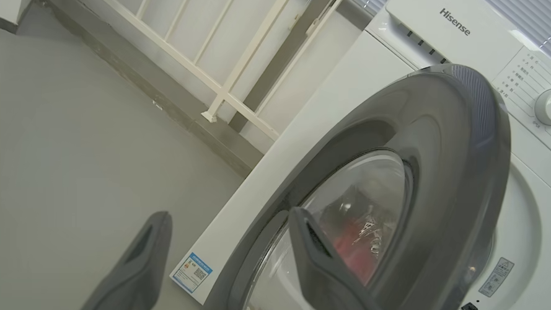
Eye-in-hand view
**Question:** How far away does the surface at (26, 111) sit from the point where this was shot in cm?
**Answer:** Estimated at 79.1 centimeters.

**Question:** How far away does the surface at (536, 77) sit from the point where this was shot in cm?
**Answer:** Estimated at 46.5 centimeters.

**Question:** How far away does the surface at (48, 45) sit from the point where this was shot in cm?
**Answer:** Estimated at 111.5 centimeters.

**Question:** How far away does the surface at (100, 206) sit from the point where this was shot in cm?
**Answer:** Estimated at 72.6 centimeters.

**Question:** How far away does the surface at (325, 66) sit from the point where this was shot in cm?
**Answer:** Estimated at 125.5 centimeters.

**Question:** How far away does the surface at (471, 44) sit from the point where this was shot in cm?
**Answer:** Estimated at 46.5 centimeters.

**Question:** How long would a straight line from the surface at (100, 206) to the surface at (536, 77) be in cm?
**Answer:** ~89.6 centimeters

